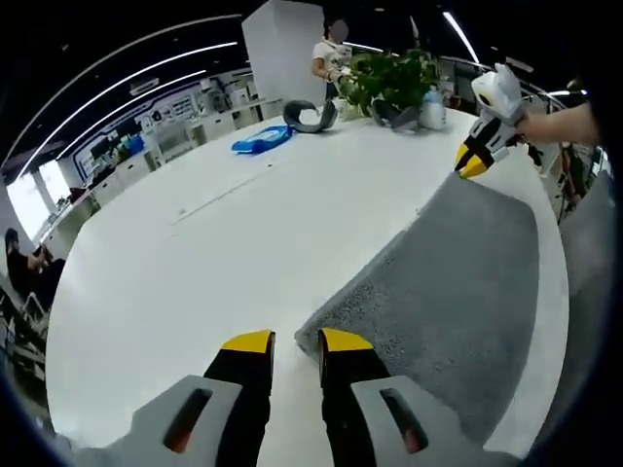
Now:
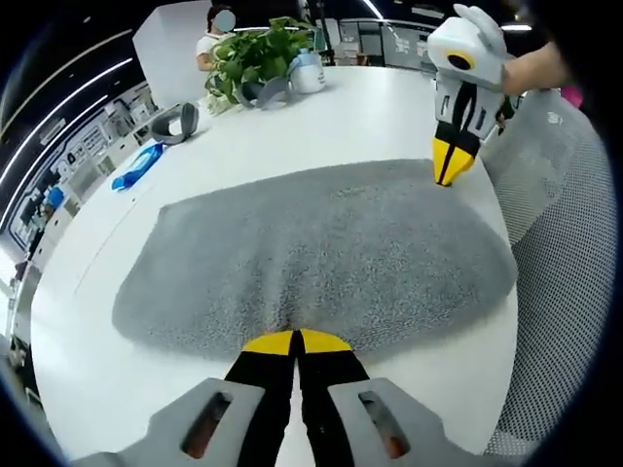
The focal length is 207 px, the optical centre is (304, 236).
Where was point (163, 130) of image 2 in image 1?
[294, 116]
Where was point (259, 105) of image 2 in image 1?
[391, 126]
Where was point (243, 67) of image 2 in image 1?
[382, 86]
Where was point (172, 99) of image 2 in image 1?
[277, 93]
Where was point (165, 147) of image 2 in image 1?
[295, 132]
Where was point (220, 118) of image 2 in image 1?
[349, 124]
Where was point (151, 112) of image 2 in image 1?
[250, 99]
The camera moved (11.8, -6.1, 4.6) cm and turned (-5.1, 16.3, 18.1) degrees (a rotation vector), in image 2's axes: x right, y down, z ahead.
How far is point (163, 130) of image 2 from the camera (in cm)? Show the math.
In image 1: (294, 116)
Lens distortion: too large to triangulate
Depth by eye: about 45.8 cm
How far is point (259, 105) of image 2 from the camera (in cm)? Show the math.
In image 1: (391, 126)
Lens distortion: too large to triangulate
Depth by eye: about 46.6 cm
